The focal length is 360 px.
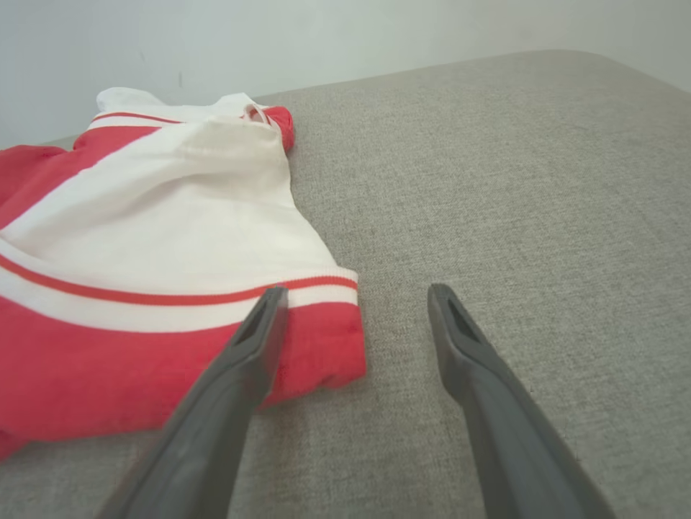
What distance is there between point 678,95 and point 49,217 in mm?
391

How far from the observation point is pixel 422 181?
0.18 meters

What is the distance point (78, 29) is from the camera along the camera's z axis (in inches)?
17.88

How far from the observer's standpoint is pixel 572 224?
0.15m

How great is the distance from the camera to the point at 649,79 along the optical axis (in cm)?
27.8

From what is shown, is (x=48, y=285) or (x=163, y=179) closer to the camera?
(x=48, y=285)

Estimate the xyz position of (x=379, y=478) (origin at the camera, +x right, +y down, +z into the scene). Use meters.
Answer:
(0.010, 0.063, 0.095)

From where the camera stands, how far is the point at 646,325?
4.41 inches

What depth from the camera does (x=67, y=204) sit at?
143 millimetres

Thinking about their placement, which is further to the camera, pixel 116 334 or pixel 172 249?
pixel 172 249

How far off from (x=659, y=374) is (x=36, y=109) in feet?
2.30

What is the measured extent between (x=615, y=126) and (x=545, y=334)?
17.3 centimetres

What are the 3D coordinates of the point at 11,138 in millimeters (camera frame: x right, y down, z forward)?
(-473, -171, 521)

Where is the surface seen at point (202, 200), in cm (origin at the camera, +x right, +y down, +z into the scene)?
(-6.2, -2.5, 16.0)

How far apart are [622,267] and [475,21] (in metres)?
0.48

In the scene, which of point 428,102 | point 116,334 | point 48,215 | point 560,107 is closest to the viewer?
point 116,334

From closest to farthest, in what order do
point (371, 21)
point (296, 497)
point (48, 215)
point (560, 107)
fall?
point (296, 497) < point (48, 215) < point (560, 107) < point (371, 21)

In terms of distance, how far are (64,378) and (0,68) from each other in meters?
0.58

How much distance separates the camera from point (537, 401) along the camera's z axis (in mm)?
102

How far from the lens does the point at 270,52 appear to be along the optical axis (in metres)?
0.49

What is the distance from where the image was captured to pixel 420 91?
28.7 cm

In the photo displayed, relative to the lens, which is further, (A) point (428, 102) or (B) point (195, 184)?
(A) point (428, 102)

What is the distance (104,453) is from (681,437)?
0.580 feet
